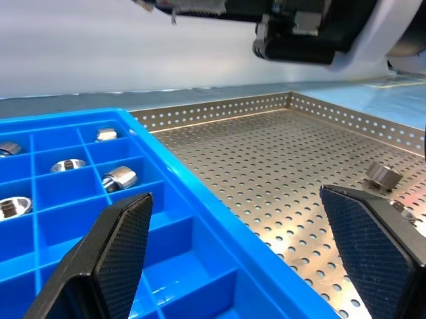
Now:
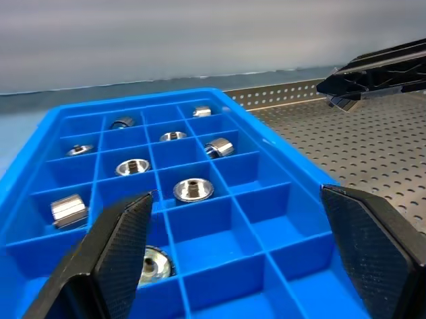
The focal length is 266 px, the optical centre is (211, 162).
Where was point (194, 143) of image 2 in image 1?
[91, 173]
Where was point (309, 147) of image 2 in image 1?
[219, 168]
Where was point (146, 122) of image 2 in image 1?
[35, 148]
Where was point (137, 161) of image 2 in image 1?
[15, 200]
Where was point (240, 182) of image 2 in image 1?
hidden
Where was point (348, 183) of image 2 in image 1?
[253, 206]
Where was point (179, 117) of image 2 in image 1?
[78, 142]
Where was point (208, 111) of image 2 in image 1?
[113, 134]
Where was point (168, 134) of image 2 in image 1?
[62, 162]
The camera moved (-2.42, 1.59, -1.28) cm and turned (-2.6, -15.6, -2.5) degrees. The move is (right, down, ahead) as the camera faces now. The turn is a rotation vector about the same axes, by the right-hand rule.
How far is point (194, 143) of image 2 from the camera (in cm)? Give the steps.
Same point in image 1: (91, 173)
Lens distortion: small
Without the rotation = (91, 173) rotated by (2.6, 15.6, 2.5) degrees = (170, 157)
Disparity in x = 170 − 194 = -24 px
Pixels from centre = 170 − 211 = -41 px
Depth = (focal length × move right − pixels from centre × move ahead) / disparity = (266 × (-2.42) − (-41) × (-1.28)) / (-24) = (-643.72 − 52.48) / (-24) = -696.2 / (-24) = 29.0 cm
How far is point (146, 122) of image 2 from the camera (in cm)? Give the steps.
Same point in image 1: (35, 148)
Lens distortion: small
Without the rotation = (35, 148) rotated by (2.6, 15.6, 2.5) degrees = (126, 133)
Disparity in x = 126 − 146 = -20 px
Pixels from centre = 126 − 211 = -85 px
Depth = (focal length × move right − pixels from centre × move ahead) / disparity = (266 × (-2.42) − (-85) × (-1.28)) / (-20) = (-643.72 − 108.8) / (-20) = -752.52 / (-20) = 37.6 cm
